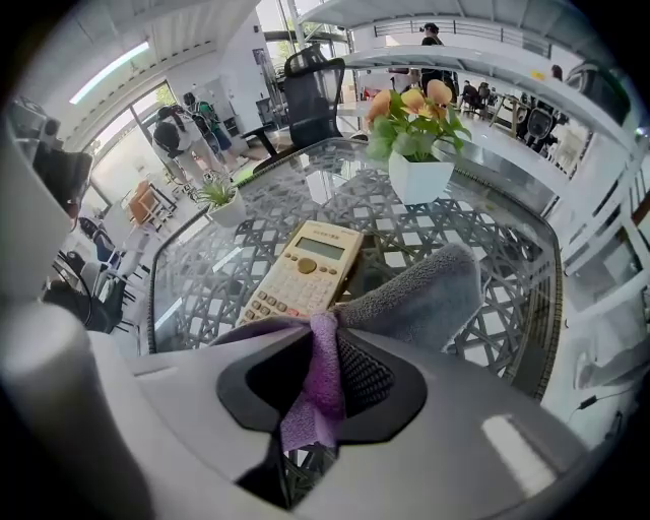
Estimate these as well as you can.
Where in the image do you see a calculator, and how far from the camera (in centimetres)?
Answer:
(304, 269), 15 centimeters
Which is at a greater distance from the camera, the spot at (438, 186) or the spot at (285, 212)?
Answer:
The more distant is the spot at (285, 212).
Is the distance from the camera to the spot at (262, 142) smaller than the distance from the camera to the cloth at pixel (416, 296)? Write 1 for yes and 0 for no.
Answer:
0
